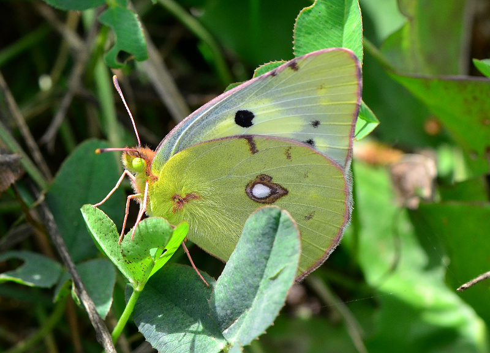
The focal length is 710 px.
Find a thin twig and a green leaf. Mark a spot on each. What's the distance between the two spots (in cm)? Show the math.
Thin twig: at (75, 276), depth ≈ 8.6 cm
Green leaf: at (257, 276), depth ≈ 7.3 cm
Offset across the image ≈ 2.2 cm
Depth offset = 8.6 - 7.3 = 1.3 cm
Straight-line distance = √(offset across the image² + depth offset²) = √(2.2² + 1.3²) = 2.6 cm
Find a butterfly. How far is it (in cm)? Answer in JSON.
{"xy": [261, 156], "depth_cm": 9.0}
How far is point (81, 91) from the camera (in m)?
0.118
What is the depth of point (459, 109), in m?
0.103
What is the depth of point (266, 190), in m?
0.091
